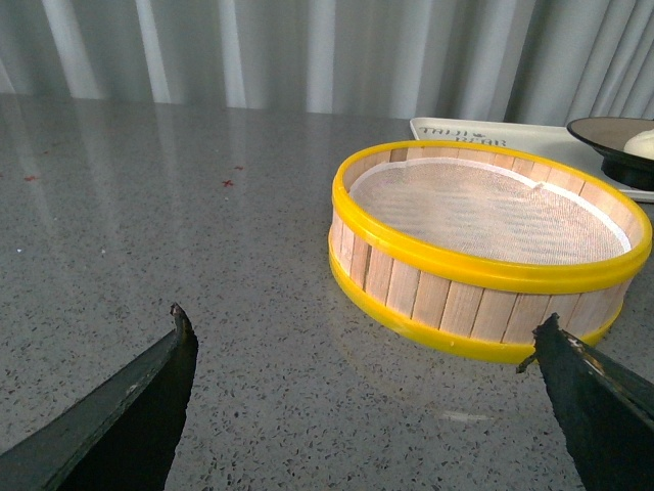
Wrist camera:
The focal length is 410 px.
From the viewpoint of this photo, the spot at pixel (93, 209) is 0.387 m away.
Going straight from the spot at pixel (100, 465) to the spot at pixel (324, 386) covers 0.167 m.
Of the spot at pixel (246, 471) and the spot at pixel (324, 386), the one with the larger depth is the spot at pixel (324, 386).
